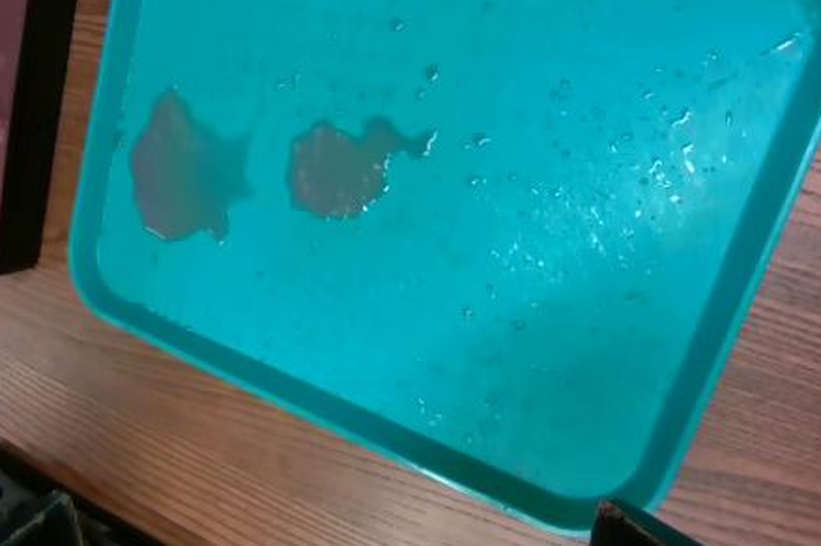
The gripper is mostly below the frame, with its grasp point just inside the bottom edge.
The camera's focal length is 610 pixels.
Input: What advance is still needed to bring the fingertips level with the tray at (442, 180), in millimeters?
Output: 259 mm
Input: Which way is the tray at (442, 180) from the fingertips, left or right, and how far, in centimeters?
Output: 5.9 cm right
